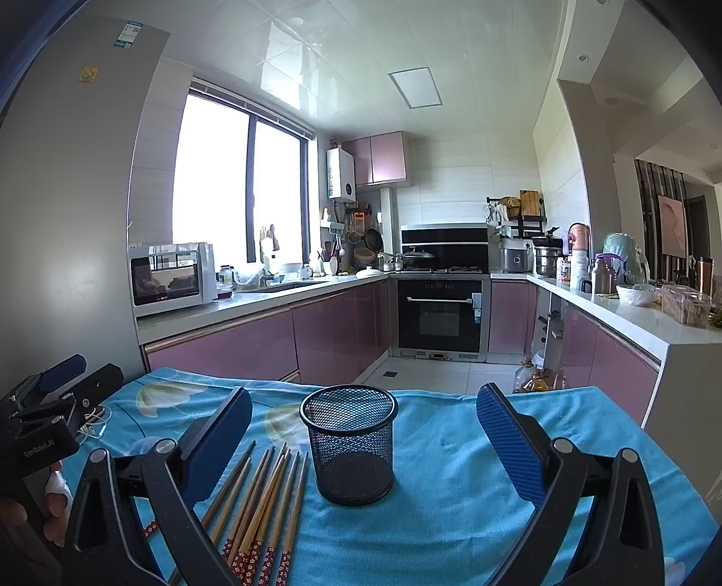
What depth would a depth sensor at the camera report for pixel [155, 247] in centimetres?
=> From where the picture was taken, pixel [155, 247] is about 77.6 centimetres away.
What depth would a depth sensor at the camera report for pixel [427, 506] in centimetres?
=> From where the picture was taken, pixel [427, 506] is about 21.3 centimetres away.
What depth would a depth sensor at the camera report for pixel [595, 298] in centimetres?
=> From where the picture was taken, pixel [595, 298] is about 78.0 centimetres away.
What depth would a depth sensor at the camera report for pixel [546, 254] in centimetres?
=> From where the picture was taken, pixel [546, 254] is about 169.8 centimetres away.
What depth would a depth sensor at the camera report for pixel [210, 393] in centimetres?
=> From where the picture was taken, pixel [210, 393] is about 44.7 centimetres away.
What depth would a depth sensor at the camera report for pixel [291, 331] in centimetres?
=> From where the picture was taken, pixel [291, 331] is about 128.7 centimetres away.
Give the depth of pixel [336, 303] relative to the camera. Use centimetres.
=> Pixel [336, 303] has a depth from the camera of 170.4 centimetres.
